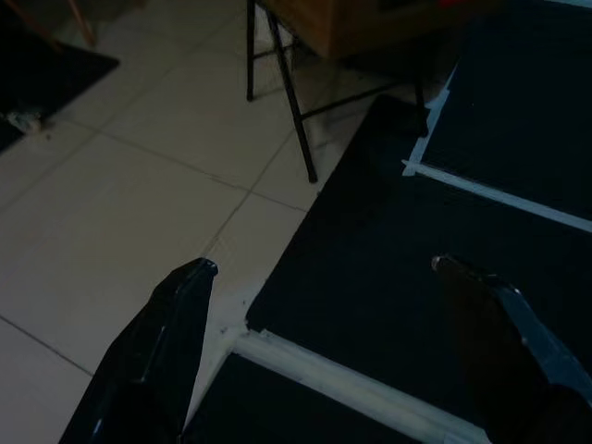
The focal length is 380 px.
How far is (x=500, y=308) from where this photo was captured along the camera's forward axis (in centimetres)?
7.6

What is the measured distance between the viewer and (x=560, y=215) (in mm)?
969

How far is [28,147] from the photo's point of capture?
1.146 m

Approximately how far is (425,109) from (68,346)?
46.32 inches

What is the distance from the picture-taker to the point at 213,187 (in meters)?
1.055

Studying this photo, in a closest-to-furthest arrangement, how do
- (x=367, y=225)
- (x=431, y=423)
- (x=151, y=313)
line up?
(x=151, y=313) → (x=431, y=423) → (x=367, y=225)

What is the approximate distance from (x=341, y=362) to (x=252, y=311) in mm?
223

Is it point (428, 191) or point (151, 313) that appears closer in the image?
point (151, 313)

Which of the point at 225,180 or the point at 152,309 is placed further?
the point at 225,180

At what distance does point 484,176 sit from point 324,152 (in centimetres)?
45.7

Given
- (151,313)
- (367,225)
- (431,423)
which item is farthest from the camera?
(367,225)

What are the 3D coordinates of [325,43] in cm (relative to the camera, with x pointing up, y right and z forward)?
(33.5, 4.9, 70.4)

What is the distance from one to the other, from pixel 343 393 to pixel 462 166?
70.4 cm

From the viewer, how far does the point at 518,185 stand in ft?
3.379

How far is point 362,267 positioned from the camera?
2.920 ft

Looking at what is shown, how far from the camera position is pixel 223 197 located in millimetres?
1032

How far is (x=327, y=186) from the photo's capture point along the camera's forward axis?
3.388ft

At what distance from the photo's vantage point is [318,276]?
0.881 metres

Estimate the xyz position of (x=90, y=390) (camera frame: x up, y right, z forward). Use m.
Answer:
(-0.030, -0.037, 0.065)

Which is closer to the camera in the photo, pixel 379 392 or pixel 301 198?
pixel 379 392

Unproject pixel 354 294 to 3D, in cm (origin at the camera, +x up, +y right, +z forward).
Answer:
(-16.7, 12.6, 85.2)

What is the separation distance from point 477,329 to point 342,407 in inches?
28.73

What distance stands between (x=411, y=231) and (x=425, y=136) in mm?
365
